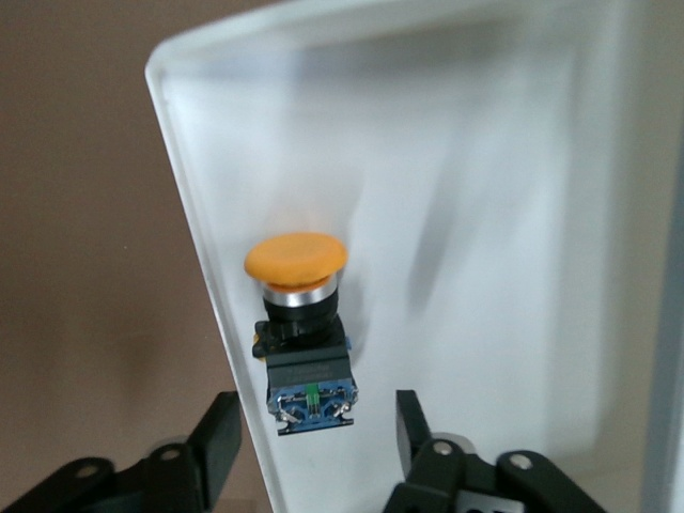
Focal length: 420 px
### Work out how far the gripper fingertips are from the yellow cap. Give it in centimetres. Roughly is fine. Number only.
8

